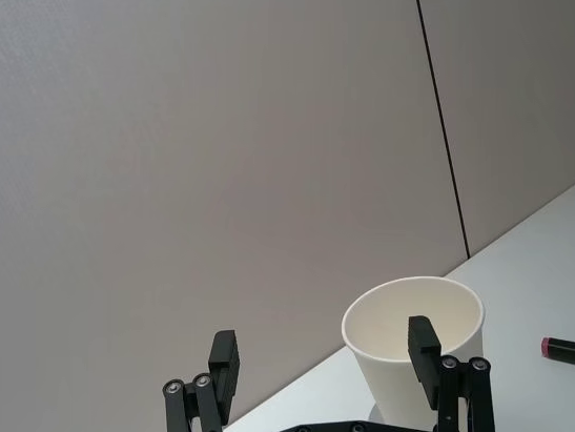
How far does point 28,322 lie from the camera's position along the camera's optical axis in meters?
0.295

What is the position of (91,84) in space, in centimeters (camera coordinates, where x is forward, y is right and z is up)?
(29.2, -13.7, 9.2)

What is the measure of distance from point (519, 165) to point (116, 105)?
0.490m

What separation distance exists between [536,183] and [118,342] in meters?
0.547

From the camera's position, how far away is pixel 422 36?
1.393 feet

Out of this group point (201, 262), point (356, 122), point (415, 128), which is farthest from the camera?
point (415, 128)

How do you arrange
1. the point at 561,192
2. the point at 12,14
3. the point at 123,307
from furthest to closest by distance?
the point at 561,192
the point at 123,307
the point at 12,14

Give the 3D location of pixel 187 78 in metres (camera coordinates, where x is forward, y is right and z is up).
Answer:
(0.322, -0.078, 0.107)

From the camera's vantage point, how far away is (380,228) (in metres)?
0.435

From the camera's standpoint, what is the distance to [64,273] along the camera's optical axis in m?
0.301

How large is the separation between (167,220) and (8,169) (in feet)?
0.357

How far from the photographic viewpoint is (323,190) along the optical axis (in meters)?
0.396

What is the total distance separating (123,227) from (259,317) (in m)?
0.144

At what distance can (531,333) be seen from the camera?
0.369m

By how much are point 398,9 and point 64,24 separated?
303 millimetres

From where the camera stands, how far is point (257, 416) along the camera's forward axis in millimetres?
382

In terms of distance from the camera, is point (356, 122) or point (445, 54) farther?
point (445, 54)

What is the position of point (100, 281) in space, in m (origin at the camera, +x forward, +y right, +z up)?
(0.314, -0.138, -0.048)

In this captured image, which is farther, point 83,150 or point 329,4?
point 329,4

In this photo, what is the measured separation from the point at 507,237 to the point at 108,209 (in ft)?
1.557

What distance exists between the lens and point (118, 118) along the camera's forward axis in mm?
303

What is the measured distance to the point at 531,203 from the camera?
55.8cm

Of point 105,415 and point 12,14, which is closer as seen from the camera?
point 12,14
